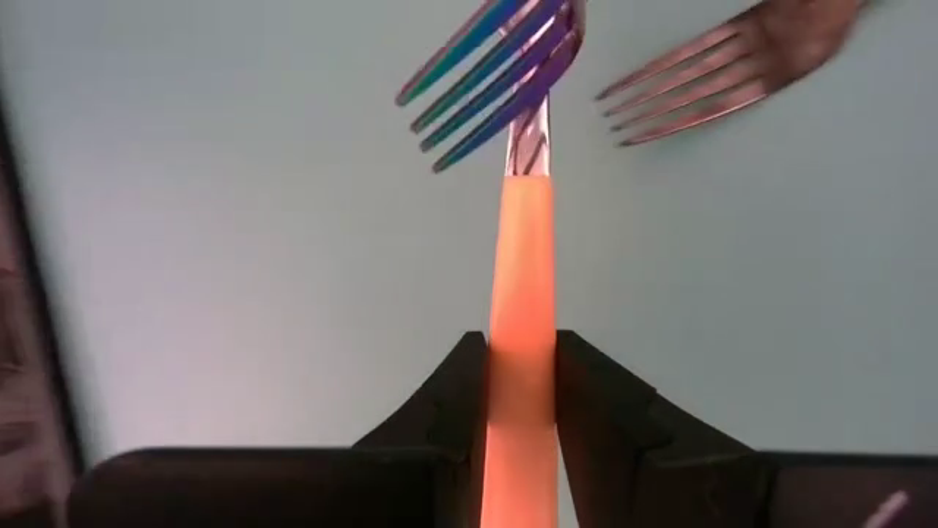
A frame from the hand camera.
From the camera, how far is the orange-handled fork @ (521,294), in cm? Answer: 9.7 cm.
Which direction, up or down in its own view, must the hand go to point right at the orange-handled fork @ (521,294)? Answer: Up.
